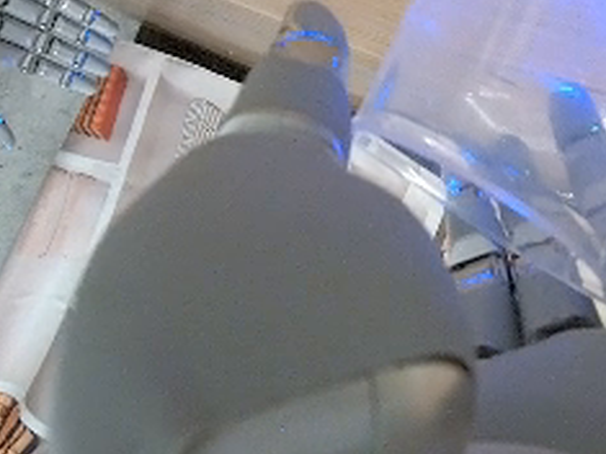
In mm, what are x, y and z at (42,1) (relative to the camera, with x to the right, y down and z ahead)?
(-224, -187, 554)

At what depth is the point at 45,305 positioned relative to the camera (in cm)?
100.6

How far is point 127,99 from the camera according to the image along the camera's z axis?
3.134ft

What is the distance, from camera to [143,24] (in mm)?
1033

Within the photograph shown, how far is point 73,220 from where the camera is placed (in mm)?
980

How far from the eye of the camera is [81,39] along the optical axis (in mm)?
585

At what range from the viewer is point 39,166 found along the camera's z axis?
3.752ft

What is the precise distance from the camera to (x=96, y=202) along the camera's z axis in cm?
98.6

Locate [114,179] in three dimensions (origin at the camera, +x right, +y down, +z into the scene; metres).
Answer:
(-0.286, -0.073, 0.982)

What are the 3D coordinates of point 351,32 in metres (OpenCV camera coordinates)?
(0.039, -0.133, 0.418)

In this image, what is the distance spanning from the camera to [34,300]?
998 millimetres

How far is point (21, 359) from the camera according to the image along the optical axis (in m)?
1.014
